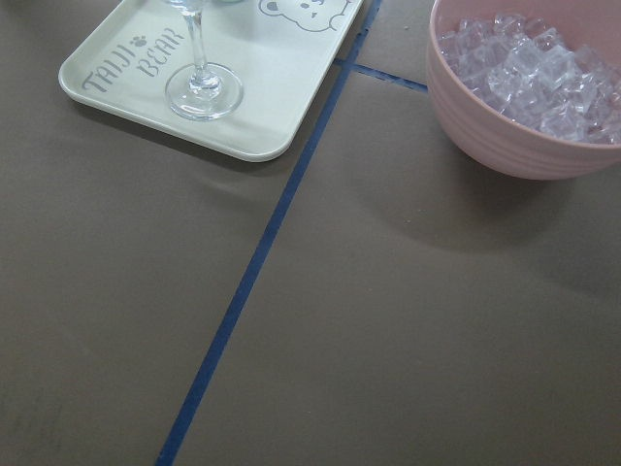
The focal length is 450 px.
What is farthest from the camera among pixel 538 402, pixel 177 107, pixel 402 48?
pixel 402 48

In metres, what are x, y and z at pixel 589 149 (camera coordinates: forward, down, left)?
(0.298, -0.057, -0.184)

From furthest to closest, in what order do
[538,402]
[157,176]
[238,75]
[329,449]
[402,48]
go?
[402,48]
[238,75]
[157,176]
[538,402]
[329,449]

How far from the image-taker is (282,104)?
0.417 metres

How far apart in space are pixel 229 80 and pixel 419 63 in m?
0.192

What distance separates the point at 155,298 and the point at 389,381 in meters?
0.174

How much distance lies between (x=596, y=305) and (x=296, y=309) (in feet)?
0.756

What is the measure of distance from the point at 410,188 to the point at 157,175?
0.212 m

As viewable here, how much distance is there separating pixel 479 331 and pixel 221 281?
0.192 m

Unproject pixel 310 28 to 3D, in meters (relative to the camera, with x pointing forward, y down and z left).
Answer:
(0.470, -0.215, 0.001)

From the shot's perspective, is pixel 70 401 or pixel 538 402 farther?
pixel 538 402

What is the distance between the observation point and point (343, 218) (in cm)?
36.6

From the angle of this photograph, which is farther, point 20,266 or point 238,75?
point 238,75

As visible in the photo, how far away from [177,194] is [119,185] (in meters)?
0.047

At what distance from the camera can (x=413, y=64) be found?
45.6 cm

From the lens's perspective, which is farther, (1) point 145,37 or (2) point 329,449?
(1) point 145,37

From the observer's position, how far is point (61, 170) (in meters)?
0.368

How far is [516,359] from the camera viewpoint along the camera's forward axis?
32.1 centimetres

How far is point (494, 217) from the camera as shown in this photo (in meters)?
0.376

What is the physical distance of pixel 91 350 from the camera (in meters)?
0.303

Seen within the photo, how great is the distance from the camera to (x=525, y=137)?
304mm

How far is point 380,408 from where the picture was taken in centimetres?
30.0

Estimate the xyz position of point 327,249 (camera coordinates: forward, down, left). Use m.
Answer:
(0.352, 0.011, -0.013)
